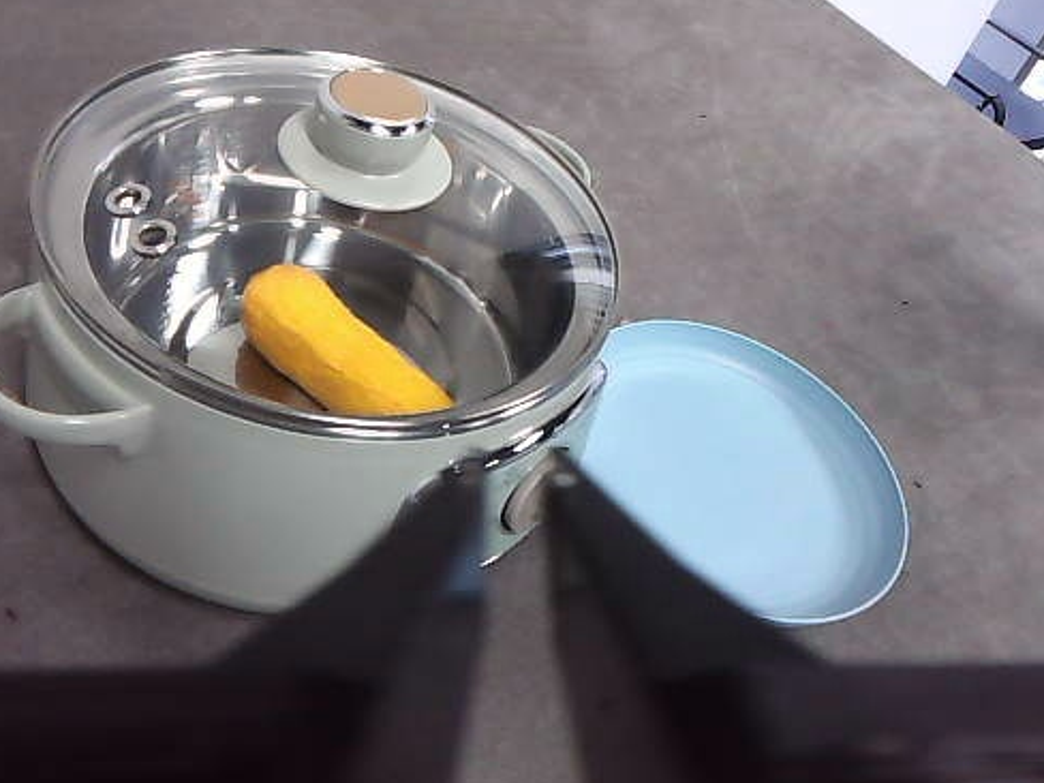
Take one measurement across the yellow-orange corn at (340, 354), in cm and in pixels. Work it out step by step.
Physical size ~ 3.9 cm
Edge pixels: (306, 393), (367, 324)
Apparent size = sqrt((367 - 306)**2 + (393 - 324)**2) = 92 px
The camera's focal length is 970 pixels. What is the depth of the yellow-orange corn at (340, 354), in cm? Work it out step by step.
Distance = focal length * physical size / apparent size = 970 * 3.9 / 92 = 41.1 cm
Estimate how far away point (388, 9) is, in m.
0.844
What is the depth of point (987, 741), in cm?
5.2
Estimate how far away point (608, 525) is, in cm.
10.5
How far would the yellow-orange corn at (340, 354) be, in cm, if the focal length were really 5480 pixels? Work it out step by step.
Distance = focal length * physical size / apparent size = 5480 * 3.9 / 92 = 232.3 cm
